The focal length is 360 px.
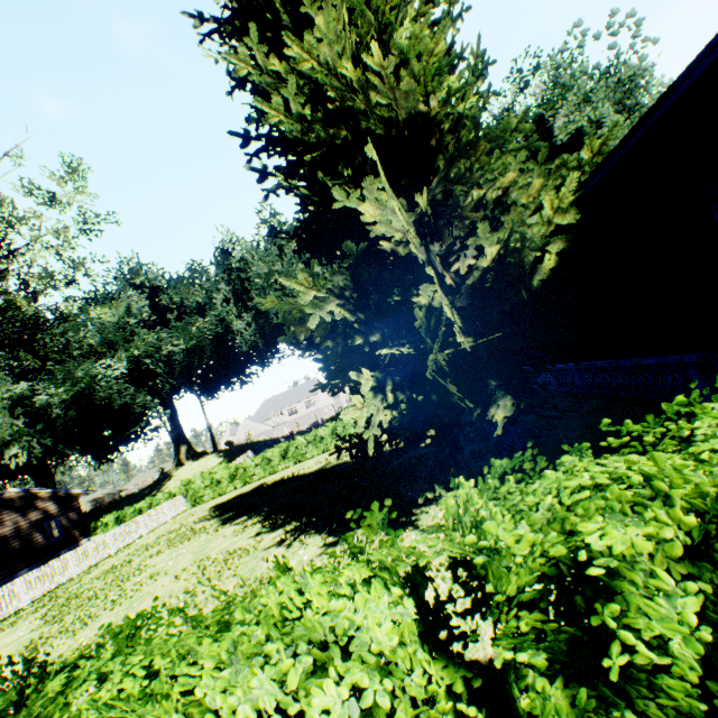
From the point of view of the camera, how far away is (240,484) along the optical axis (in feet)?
91.3

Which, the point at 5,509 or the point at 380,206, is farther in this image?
the point at 5,509

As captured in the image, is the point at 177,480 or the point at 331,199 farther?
the point at 177,480

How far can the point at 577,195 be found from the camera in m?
5.84

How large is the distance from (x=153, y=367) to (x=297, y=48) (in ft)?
133

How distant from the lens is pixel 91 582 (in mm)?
15750

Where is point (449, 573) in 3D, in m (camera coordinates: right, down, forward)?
(1.30, 3.08, 5.15)

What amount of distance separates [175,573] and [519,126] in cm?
1562

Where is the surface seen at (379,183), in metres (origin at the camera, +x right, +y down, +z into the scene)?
(0.36, -3.08, 6.30)

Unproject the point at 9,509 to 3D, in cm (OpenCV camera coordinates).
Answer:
(-2479, 1070, 2547)

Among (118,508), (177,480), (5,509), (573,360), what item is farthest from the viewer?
(118,508)

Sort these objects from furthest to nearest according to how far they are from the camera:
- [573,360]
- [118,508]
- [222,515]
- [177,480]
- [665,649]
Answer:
[118,508] → [177,480] → [222,515] → [573,360] → [665,649]

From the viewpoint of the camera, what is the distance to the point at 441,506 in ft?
6.93

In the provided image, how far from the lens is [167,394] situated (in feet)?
168

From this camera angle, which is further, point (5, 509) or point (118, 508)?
point (118, 508)

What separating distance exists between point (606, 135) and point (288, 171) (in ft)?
21.1

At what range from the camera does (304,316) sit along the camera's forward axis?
830 cm

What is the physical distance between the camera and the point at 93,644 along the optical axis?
8359 millimetres

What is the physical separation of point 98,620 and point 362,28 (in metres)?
16.3

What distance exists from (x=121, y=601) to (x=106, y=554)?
13.2 m

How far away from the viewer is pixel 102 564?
64.3 feet

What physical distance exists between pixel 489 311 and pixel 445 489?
4408mm

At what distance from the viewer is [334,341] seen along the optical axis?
8.38 metres
